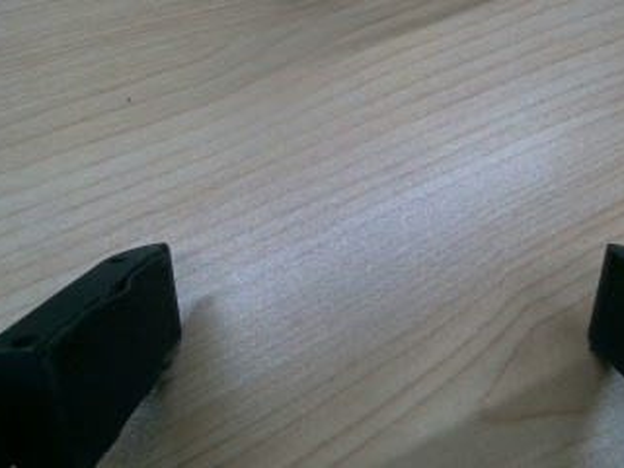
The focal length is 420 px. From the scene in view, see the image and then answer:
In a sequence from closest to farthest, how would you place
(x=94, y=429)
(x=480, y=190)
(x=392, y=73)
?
1. (x=94, y=429)
2. (x=480, y=190)
3. (x=392, y=73)

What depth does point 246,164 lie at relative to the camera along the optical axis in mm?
119

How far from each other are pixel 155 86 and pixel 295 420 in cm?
10.6

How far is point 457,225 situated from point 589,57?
3.13 inches

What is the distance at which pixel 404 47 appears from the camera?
13.6 centimetres

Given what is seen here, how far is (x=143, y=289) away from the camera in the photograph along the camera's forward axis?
0.249 ft

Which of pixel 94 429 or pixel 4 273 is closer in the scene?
pixel 94 429

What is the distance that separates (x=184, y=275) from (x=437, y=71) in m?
0.097

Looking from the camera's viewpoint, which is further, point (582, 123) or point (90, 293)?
point (582, 123)

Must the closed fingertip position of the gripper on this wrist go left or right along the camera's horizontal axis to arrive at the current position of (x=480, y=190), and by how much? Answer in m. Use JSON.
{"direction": "right", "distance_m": 0.028}

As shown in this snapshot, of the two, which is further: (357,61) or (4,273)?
(357,61)

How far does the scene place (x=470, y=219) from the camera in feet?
0.351

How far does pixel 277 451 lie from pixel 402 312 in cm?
4.0

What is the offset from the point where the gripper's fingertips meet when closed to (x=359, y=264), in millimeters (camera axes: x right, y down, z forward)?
(-6, 0, -9)

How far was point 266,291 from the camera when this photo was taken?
0.102 m

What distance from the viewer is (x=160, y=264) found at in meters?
0.081

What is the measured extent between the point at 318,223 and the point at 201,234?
1.17 inches

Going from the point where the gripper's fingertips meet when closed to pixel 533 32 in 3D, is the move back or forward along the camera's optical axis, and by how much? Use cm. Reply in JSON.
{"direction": "forward", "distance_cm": 2.4}

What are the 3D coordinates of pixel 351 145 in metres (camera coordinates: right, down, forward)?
(0.011, -0.025, 0.120)

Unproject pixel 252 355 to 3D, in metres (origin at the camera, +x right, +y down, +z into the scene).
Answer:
(-0.013, 0.027, 0.095)

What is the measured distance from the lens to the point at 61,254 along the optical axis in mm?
110

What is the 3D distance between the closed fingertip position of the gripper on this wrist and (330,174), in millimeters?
27

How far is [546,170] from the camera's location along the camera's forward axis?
112 millimetres

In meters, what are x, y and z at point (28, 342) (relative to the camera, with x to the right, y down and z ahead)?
(-0.038, 0.014, 0.059)

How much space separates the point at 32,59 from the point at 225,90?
0.216 ft

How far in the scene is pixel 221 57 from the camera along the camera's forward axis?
0.138 m

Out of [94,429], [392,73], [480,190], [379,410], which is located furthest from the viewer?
[392,73]
